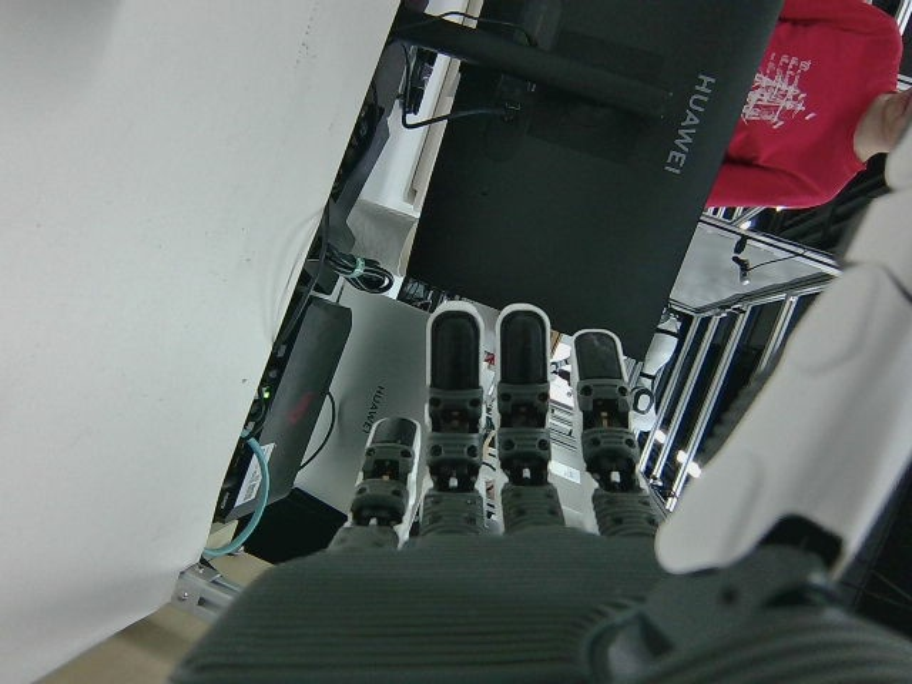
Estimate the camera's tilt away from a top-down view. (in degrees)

81

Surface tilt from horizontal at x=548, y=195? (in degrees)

86

